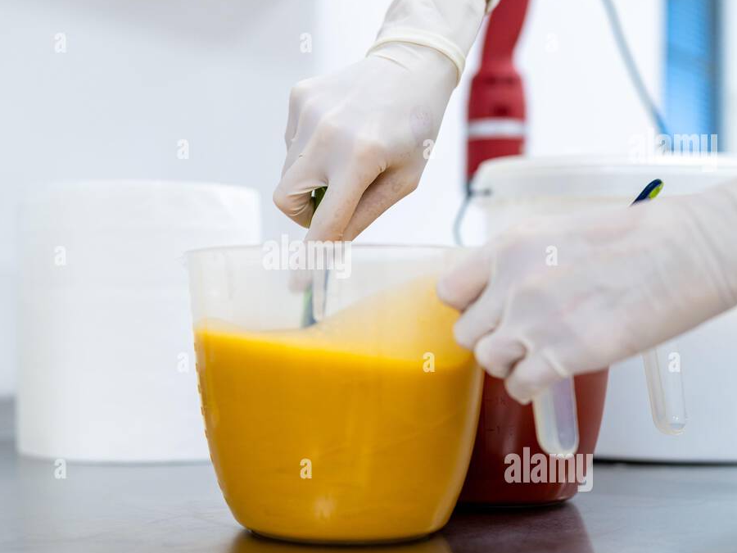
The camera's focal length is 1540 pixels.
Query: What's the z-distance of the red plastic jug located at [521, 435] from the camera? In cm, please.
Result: 102.2 centimetres from the camera.
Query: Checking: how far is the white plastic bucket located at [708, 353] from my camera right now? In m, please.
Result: Looks like 1.258 metres.
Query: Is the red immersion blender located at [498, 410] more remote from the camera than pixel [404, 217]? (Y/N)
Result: N
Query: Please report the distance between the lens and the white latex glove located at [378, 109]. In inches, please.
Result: About 43.1 inches.
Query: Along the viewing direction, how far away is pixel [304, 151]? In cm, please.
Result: Depth: 107.1 centimetres.
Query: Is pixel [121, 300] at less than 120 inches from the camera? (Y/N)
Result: Y
